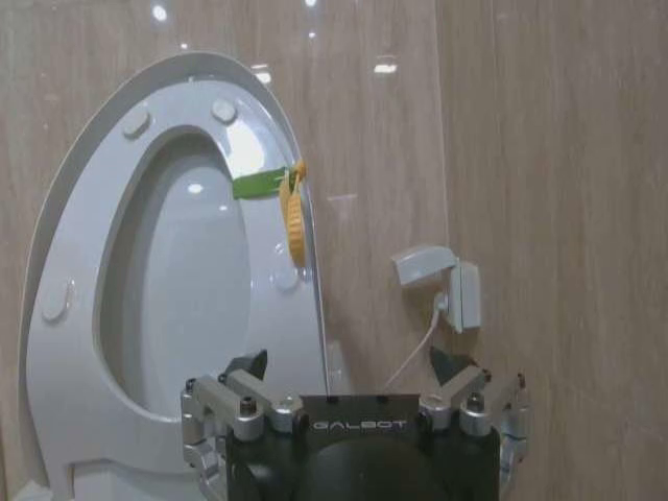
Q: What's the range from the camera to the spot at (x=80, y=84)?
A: 74.1 centimeters or so.
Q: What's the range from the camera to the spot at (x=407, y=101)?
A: 73.6 centimeters or so.
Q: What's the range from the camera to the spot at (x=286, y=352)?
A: 37.1 centimeters or so.
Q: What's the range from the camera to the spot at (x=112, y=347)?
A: 43.3 centimeters or so.
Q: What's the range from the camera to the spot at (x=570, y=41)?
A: 36.4 centimeters or so.
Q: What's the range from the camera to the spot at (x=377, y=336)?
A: 71.2 centimeters or so.
